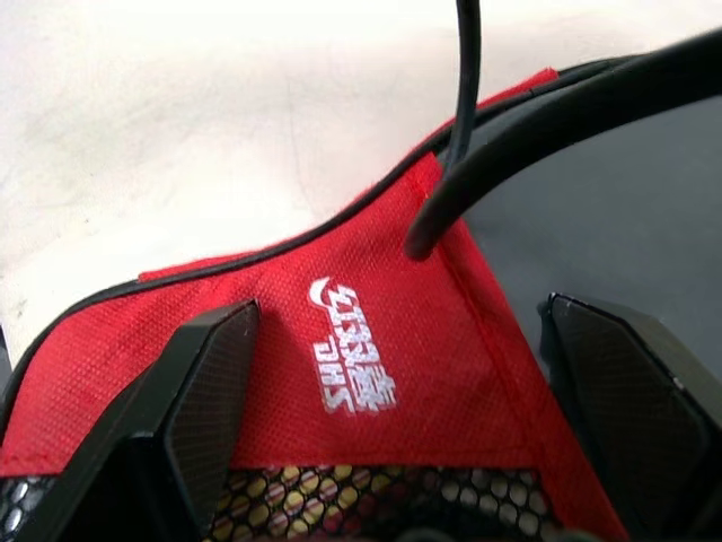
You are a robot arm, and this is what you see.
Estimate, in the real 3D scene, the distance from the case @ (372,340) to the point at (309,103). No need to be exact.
103 millimetres

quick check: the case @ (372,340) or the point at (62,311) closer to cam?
That would be the case @ (372,340).

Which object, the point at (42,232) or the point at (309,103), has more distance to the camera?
That's the point at (309,103).

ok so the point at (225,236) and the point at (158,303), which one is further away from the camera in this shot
The point at (225,236) lies farther out.

